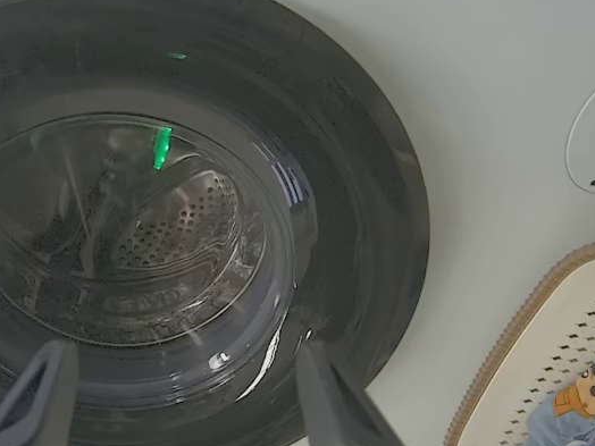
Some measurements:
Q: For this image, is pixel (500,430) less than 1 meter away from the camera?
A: Yep
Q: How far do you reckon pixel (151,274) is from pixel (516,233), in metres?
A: ~0.303 meters
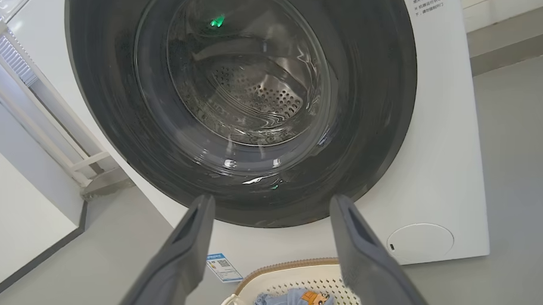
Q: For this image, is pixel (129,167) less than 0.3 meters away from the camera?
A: Nope
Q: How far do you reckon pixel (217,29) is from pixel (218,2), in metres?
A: ~0.037 meters
